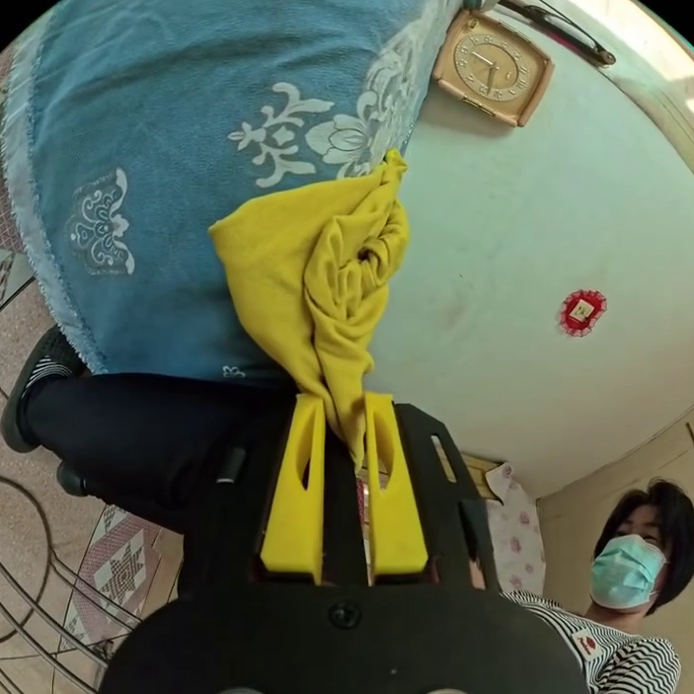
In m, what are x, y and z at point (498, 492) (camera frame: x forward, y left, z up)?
(1.889, -1.282, -1.146)

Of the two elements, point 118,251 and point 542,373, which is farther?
point 542,373

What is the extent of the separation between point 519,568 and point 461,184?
8.143ft

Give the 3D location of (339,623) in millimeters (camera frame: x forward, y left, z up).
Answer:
(37, 2, -54)

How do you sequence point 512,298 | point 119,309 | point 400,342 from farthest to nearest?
1. point 400,342
2. point 512,298
3. point 119,309

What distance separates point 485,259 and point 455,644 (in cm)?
144.3

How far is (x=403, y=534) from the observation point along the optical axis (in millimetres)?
60

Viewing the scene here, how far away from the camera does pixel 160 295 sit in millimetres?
217

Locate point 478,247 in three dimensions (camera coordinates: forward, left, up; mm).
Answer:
(1203, -604, 488)

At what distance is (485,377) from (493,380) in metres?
0.062

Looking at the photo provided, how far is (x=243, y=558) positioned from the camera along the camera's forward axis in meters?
0.052

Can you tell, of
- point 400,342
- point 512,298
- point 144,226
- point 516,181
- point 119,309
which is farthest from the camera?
point 400,342

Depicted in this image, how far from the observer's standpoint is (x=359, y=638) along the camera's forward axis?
0.033m

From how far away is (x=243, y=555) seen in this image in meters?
0.053

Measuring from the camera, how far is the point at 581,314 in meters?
1.228

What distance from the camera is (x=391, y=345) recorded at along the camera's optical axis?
5.485 feet

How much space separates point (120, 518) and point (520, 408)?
97.40 inches

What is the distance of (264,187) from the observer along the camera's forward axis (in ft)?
0.512

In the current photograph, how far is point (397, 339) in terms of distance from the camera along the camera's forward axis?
1638 millimetres

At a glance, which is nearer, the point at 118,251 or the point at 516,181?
the point at 118,251

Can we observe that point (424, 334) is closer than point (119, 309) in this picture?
No

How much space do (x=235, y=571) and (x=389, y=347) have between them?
5.470 ft

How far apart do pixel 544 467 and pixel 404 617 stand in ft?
9.851
